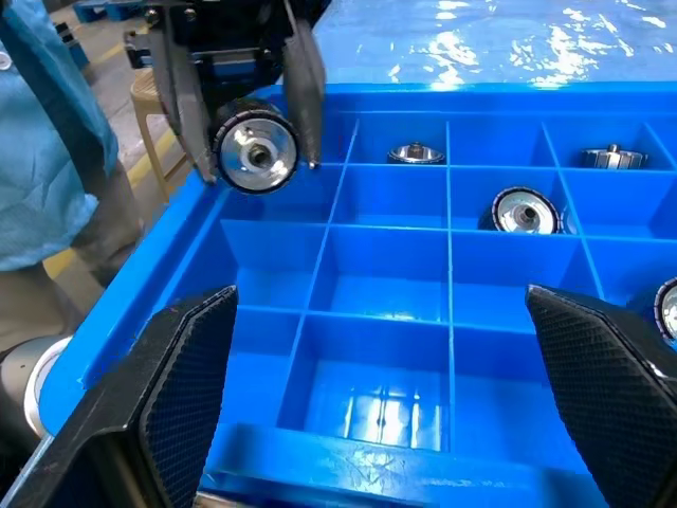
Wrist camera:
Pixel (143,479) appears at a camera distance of 61 mm.
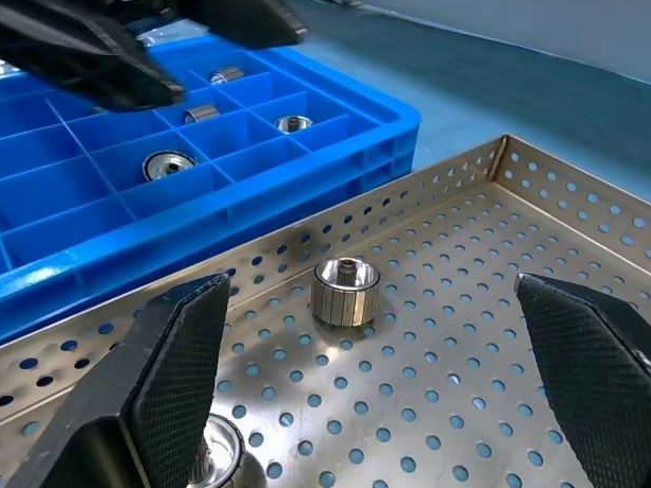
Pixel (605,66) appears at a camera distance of 514 mm.
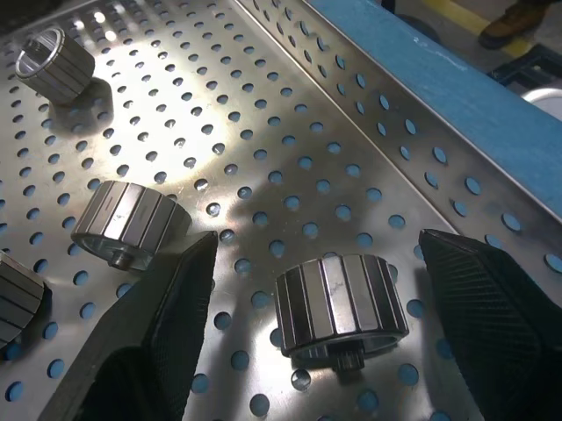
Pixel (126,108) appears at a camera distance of 180 mm.
